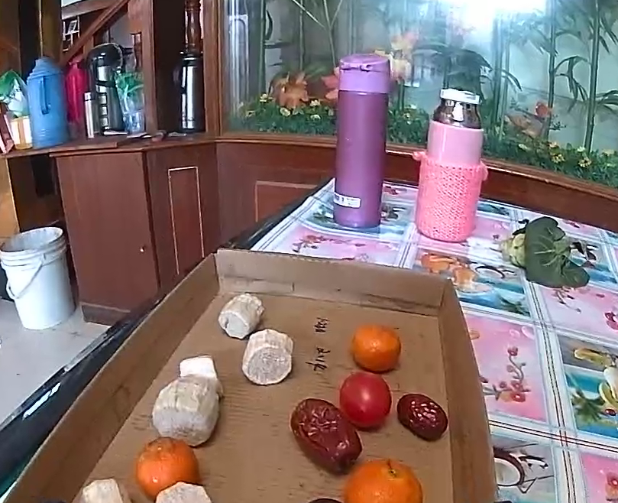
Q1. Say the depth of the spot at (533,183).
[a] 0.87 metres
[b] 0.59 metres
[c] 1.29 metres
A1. c

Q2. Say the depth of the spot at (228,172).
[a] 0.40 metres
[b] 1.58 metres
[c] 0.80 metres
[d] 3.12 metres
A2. b

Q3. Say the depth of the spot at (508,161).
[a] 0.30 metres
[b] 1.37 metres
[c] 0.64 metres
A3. b

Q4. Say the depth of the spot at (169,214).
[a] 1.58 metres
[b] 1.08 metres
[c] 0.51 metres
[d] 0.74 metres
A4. a

